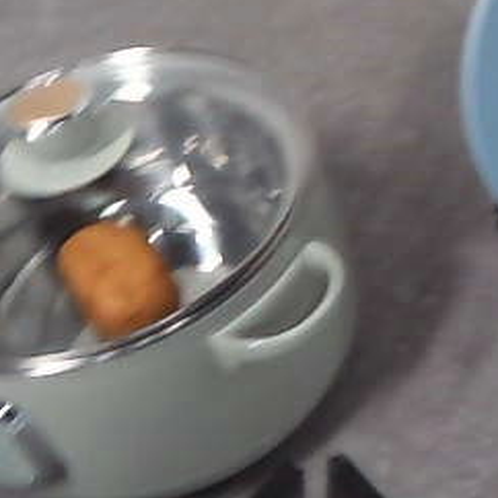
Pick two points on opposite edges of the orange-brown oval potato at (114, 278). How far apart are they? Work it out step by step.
Physical span ≈ 5.0 cm
Endpoints: (79, 302), (156, 251)
Apparent span = sqrt((156 - 79)^2 + (302 - 251)^2) = 92 px
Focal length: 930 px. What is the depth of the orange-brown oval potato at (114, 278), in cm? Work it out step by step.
Distance = focal length * physical span / apparent span = 930 * 5.0 / 92 = 50.5 cm
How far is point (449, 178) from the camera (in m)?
0.64
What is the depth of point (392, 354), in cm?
54.2
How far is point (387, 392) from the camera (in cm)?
52.4
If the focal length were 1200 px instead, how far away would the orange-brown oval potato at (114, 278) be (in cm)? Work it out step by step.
Distance = focal length * physical span / apparent span = 1200 * 5.0 / 92 = 65.2 cm
